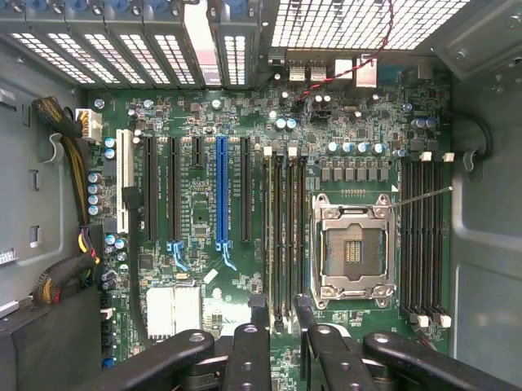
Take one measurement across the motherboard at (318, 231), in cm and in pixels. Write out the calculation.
Actual span ≈ 30.8 cm
Edge pixels: (105, 246), (448, 222)
Span in the image = √((448 - 105)² + (246 - 222)²) = 344 px
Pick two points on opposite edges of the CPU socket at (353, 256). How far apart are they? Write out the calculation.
Actual span ≈ 8.3 cm
Edge pixels: (353, 205), (353, 299)
Span in the image = 299 - 205 = 94 px
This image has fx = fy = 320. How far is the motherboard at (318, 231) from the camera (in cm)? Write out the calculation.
Depth = focal length · actual span / span in the image = 320 · 30.8 / 344 = 28.7 cm
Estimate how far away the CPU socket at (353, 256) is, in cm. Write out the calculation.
Depth = focal length · actual span / span in the image = 320 · 8.3 / 94 = 28.3 cm
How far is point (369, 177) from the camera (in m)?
0.28
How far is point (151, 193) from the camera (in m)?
0.27
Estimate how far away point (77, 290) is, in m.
0.24
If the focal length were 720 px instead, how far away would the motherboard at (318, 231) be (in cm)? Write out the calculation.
Depth = focal length · actual span / span in the image = 720 · 30.8 / 344 = 64.5 cm
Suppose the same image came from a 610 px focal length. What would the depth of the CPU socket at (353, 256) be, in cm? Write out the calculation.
Depth = focal length · actual span / span in the image = 610 · 8.3 / 94 = 53.9 cm
